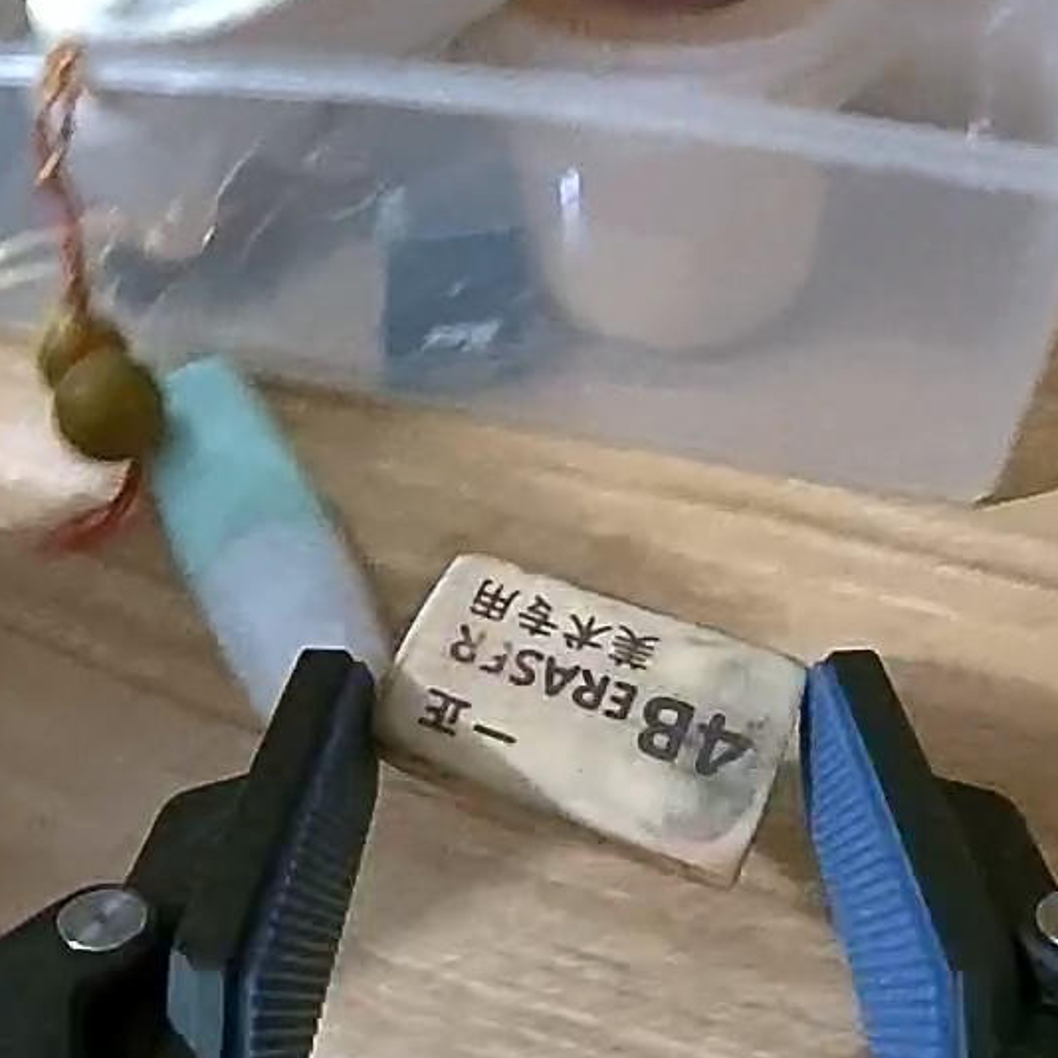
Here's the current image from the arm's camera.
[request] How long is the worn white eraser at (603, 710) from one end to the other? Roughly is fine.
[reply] 39 millimetres
